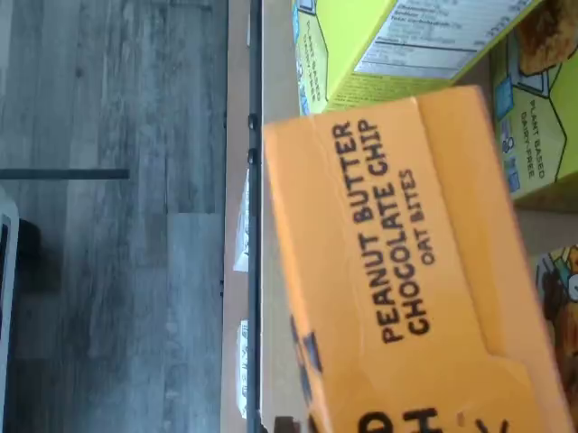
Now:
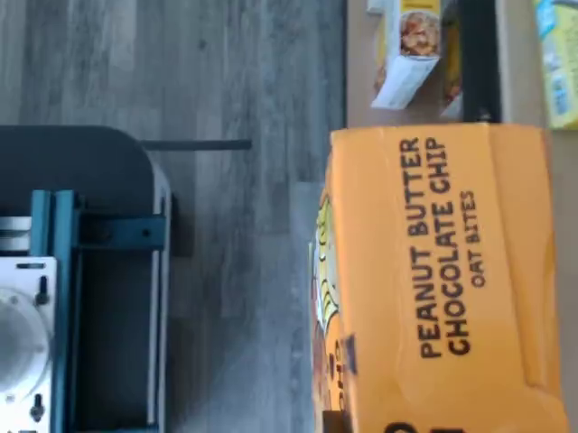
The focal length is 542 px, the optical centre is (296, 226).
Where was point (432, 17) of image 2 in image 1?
hidden
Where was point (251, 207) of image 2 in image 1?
[126, 238]
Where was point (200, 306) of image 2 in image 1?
[66, 345]
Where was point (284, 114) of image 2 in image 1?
[164, 144]
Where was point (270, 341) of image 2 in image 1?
[142, 381]
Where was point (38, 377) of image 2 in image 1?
out of view
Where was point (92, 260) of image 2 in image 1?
out of view
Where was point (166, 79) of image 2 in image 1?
[39, 106]
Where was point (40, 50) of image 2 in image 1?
out of view
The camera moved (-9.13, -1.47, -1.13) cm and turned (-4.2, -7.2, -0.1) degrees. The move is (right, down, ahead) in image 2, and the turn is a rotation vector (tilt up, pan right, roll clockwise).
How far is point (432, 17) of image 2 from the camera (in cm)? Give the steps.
Match in image 1: hidden, so can't triangulate
Depth by eye: about 75.9 cm
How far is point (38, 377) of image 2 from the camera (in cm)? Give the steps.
Match in image 1: out of view, so can't triangulate
Depth by eye: about 56.2 cm
